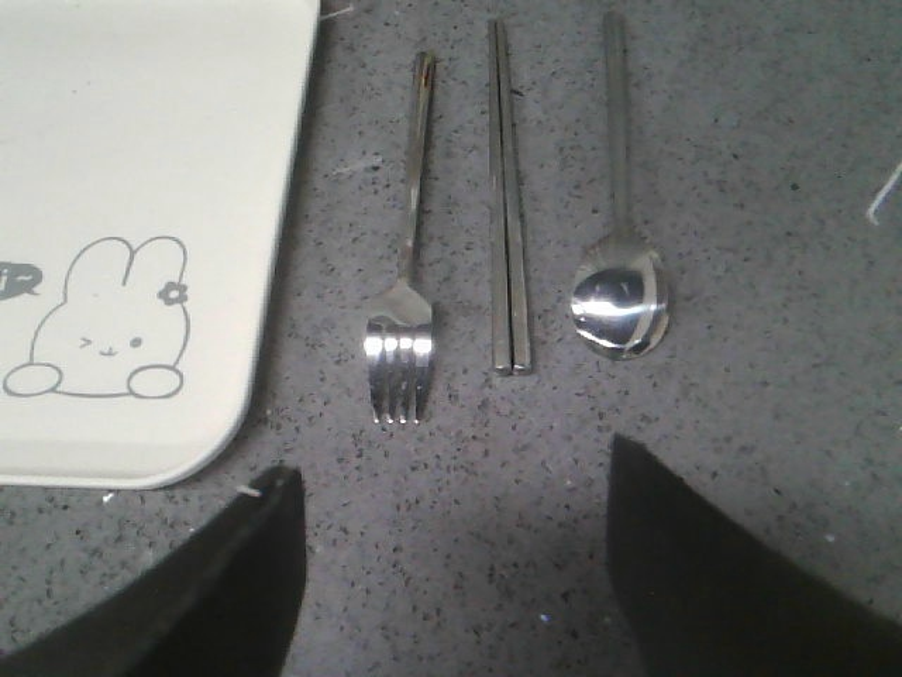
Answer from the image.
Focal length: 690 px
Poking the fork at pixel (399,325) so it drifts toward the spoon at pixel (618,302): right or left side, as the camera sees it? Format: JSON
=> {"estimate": "left"}
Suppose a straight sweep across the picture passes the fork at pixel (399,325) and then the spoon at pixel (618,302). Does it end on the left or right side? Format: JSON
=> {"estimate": "right"}
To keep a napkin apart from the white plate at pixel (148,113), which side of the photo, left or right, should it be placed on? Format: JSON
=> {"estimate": "right"}
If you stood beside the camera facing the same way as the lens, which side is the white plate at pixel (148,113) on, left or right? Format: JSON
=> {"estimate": "left"}
